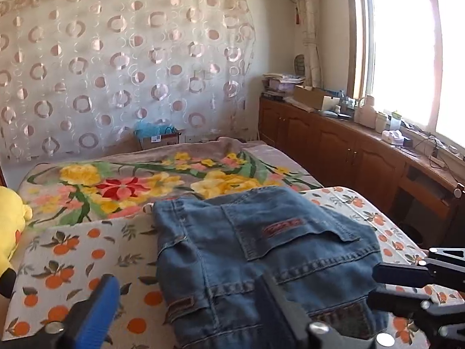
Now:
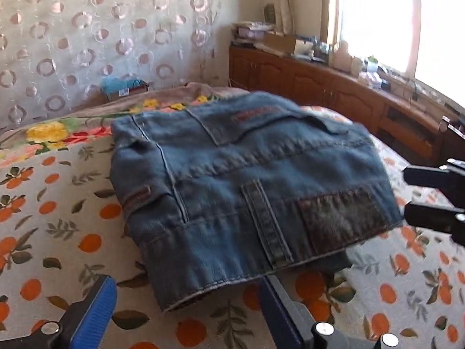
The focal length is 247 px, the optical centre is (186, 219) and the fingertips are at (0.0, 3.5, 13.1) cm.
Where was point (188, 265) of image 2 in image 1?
out of view
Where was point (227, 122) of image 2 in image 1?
[257, 233]
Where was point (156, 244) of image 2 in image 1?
[195, 345]
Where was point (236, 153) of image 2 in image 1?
[261, 272]
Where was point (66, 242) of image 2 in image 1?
[115, 321]
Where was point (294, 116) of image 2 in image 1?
[313, 232]
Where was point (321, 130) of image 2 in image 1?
[335, 242]
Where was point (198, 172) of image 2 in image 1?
[230, 290]
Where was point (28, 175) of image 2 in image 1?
[74, 244]
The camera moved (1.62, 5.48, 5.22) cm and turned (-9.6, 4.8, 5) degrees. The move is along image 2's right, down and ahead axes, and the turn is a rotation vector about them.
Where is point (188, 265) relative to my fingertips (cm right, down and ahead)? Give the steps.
Match in image 1: out of view, so can't triangulate
Estimated depth ~ 13.2 cm
Right of the camera = (x - centre x) * depth / focal length = (188 - 186) * 13.2 / 247 = 0.1 cm
Down from the camera = (y - centre y) * depth / focal length = (265 - 219) * 13.2 / 247 = 2.5 cm
Offset = (right, down, depth) - fingertips = (0.1, 2.5, 13.2) - (0.0, 3.5, 13.1) = (0.1, -1.0, 0.1) cm
If I closed now, would that point be between the fingertips? yes
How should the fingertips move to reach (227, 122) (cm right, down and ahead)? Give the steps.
Match in image 1: (257, 233)
Lens distortion: too large to triangulate
Estimated depth ~ 21.4 cm
Right of the camera ~ 3.7 cm
Down from the camera ~ -9.0 cm
Offset = (right, down, depth) - fingertips = (3.7, -9.0, 21.4) - (0.0, 3.5, 13.1) = (3.7, -12.5, 8.3) cm
If I closed now, would that point be between the fingertips? no
